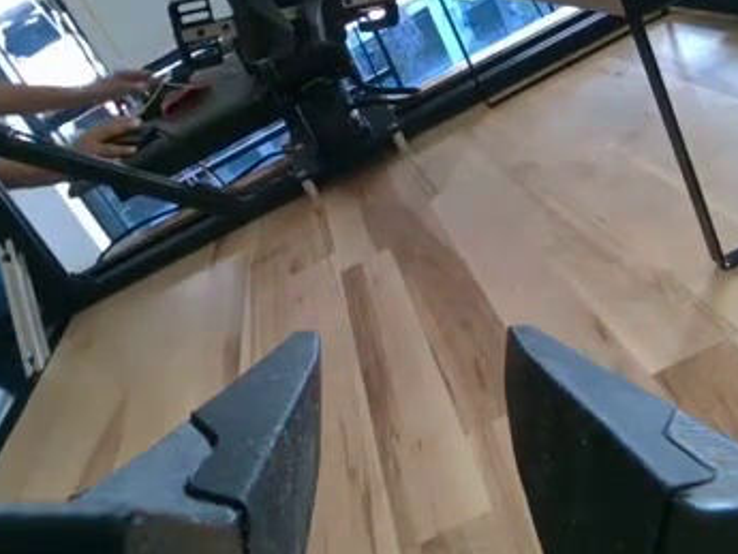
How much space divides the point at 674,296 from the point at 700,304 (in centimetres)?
1.5

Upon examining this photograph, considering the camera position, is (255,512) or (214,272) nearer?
(255,512)

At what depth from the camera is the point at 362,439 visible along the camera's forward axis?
1.234 ft

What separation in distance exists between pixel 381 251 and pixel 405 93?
286 millimetres

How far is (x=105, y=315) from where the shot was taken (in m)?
0.725

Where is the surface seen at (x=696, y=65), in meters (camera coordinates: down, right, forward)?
(-0.173, 0.267, 0.564)

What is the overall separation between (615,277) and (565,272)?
3.2cm

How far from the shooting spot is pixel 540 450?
90 millimetres

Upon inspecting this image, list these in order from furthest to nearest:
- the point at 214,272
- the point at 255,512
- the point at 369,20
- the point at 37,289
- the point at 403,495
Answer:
the point at 37,289 → the point at 214,272 → the point at 369,20 → the point at 403,495 → the point at 255,512

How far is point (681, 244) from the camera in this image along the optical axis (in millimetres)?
385

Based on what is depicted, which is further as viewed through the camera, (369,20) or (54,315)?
(54,315)

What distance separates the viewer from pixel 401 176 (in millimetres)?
665

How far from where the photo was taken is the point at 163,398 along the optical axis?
0.515 m

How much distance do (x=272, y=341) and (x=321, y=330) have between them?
4.2cm

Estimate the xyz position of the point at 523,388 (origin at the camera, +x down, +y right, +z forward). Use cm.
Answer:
(1.5, 2.1, 9.6)

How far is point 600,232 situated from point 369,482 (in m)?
0.209

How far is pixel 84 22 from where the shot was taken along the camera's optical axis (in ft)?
9.939

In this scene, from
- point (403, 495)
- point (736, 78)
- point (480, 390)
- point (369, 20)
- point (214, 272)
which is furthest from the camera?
point (214, 272)

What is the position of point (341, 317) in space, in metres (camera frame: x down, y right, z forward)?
(0.028, -0.020, 0.494)

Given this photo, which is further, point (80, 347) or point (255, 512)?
point (80, 347)

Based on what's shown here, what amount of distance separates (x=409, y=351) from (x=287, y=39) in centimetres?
24.7

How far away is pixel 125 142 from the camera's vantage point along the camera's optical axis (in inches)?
43.74

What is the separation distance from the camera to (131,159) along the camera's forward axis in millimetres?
1080
